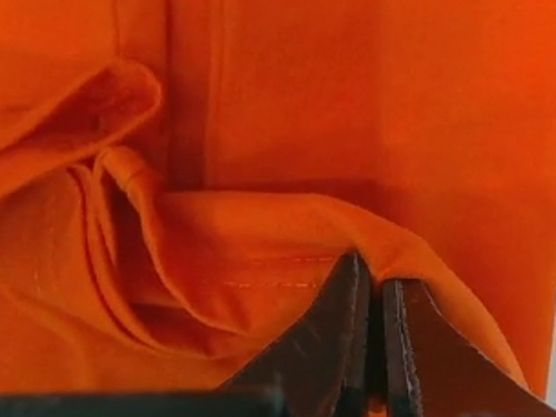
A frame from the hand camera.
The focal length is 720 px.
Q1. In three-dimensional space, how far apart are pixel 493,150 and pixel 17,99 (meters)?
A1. Approximately 0.122 m

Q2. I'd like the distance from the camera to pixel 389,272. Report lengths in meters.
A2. Approximately 0.131 m

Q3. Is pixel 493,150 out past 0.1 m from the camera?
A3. Yes

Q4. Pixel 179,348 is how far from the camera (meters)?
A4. Approximately 0.167 m

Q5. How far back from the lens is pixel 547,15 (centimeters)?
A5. Approximately 15.4 cm

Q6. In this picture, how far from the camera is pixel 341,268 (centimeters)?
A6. Approximately 13.5 cm

